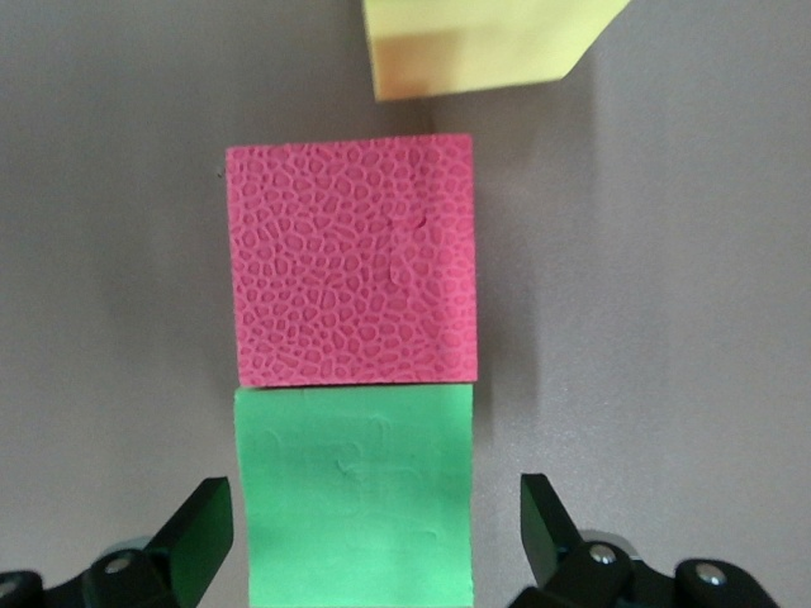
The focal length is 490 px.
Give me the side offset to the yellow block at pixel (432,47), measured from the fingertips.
Right 1.8 centimeters.

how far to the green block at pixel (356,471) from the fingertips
4.9 centimeters.

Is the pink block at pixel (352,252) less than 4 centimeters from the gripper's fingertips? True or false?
False.

